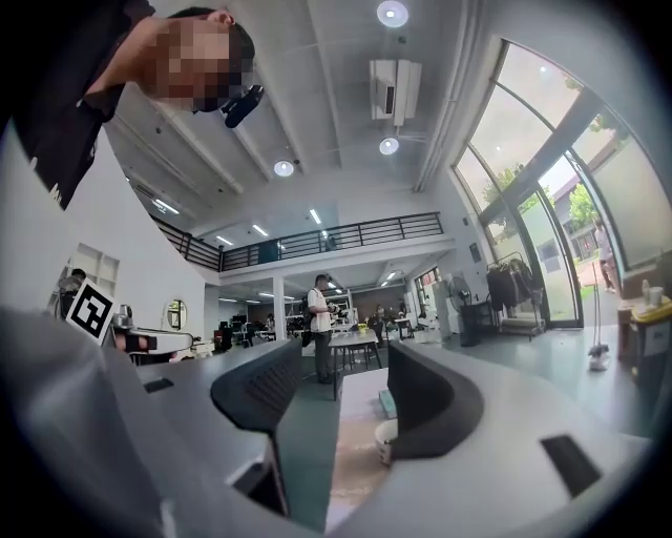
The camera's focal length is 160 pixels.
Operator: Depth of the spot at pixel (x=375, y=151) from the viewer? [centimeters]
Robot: Roughly 464.5 cm from the viewpoint.
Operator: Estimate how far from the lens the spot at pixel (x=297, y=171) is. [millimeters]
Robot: Depth: 5533 mm.
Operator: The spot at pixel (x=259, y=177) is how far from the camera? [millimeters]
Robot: Maybe 5389 mm.
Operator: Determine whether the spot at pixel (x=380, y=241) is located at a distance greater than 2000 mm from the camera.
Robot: yes
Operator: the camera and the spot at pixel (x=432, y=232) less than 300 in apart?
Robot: yes
